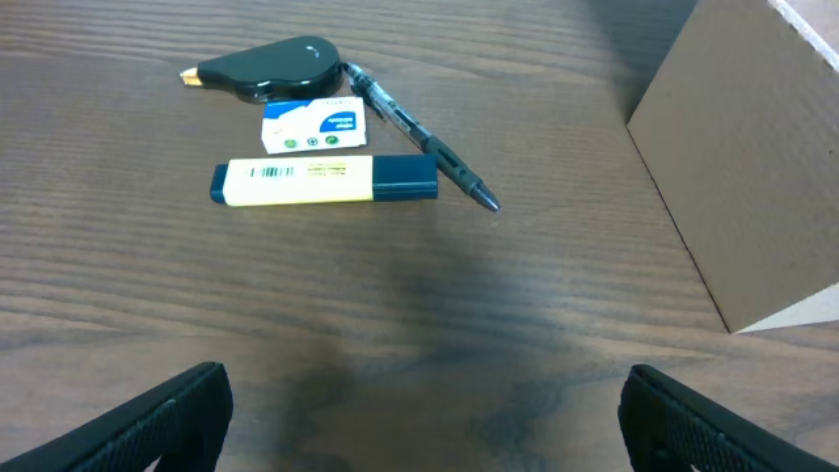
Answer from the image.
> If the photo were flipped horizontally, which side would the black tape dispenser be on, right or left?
right
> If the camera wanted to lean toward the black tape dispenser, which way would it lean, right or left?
left
